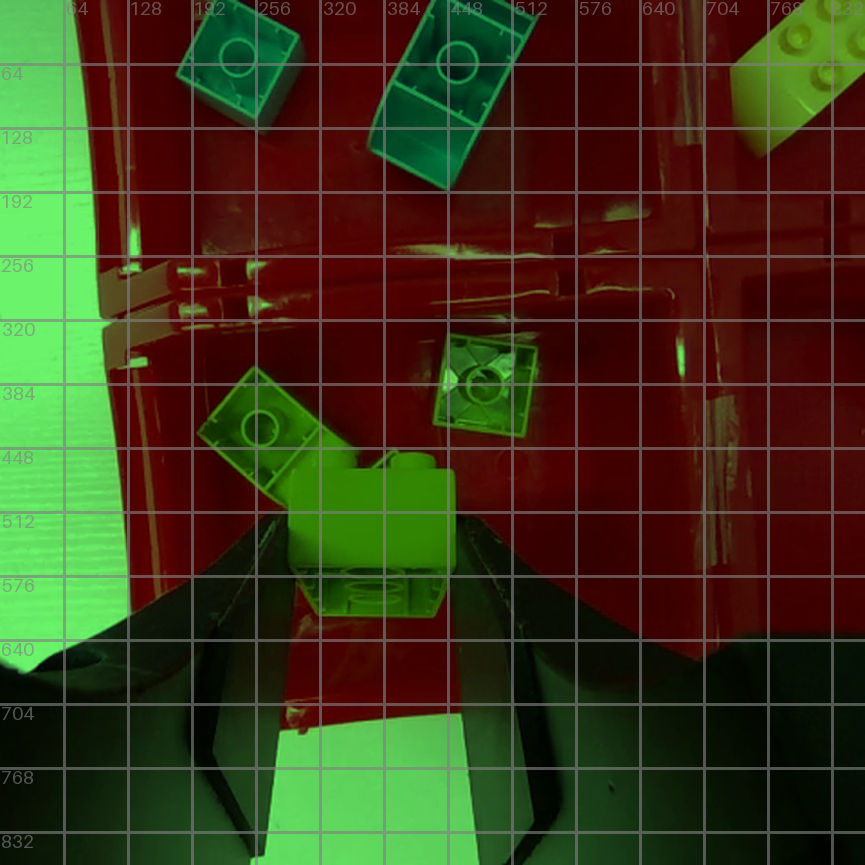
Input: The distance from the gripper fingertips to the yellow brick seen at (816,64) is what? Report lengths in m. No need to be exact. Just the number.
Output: 0.22
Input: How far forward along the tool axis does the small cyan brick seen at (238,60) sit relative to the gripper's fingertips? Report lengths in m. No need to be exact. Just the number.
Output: 0.17
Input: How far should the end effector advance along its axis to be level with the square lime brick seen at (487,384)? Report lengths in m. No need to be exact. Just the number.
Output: 0.09
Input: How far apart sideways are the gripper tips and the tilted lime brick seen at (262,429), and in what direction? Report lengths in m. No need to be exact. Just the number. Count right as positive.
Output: -0.04
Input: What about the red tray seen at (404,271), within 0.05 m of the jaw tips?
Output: No.
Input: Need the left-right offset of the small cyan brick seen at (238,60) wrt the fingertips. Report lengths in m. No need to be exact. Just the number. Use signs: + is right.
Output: -0.05
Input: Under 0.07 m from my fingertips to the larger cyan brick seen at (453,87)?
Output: No.
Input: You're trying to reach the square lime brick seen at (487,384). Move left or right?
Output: right
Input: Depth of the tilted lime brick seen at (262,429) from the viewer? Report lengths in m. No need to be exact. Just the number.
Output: 0.24
